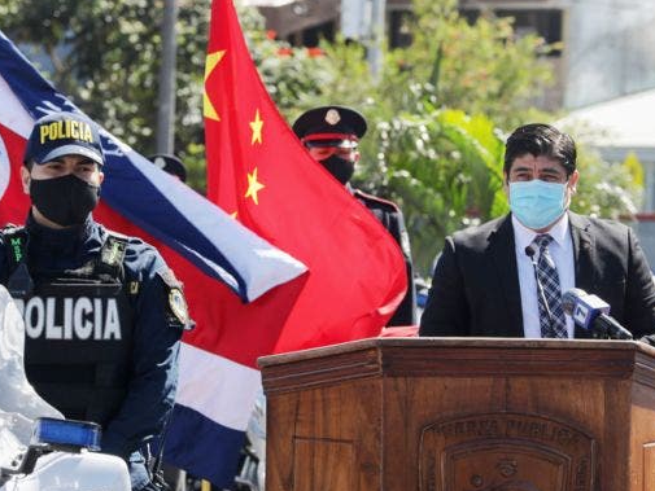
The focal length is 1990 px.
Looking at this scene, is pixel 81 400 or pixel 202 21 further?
pixel 202 21

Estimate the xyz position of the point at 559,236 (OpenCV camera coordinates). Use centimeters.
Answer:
(67, -3, 581)

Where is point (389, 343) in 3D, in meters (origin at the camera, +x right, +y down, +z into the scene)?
(0.14, 0.22, 4.36)

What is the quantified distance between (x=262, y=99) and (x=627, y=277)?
255 cm

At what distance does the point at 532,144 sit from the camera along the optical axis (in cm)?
572

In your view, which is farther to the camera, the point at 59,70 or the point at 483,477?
the point at 59,70

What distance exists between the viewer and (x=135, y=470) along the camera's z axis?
5464 millimetres

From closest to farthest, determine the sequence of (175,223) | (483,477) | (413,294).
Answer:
(483,477) → (175,223) → (413,294)

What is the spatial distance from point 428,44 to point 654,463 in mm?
25543

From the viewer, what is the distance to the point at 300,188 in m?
7.93

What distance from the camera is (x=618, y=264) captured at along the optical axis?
580cm

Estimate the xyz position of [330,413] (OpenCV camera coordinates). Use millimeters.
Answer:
(6, 385, 4548)

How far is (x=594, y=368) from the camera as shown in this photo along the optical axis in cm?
433

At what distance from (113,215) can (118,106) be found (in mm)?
16391

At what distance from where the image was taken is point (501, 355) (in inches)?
171

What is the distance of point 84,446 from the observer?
4631 mm

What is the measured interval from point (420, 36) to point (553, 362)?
1036 inches

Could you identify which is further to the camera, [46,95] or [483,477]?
[46,95]

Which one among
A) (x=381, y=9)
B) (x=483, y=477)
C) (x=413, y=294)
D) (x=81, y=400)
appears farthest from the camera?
(x=381, y=9)

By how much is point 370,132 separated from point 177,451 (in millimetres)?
10163

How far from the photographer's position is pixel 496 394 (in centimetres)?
433

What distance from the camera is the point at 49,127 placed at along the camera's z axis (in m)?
5.55

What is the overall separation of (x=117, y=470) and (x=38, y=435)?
0.24m
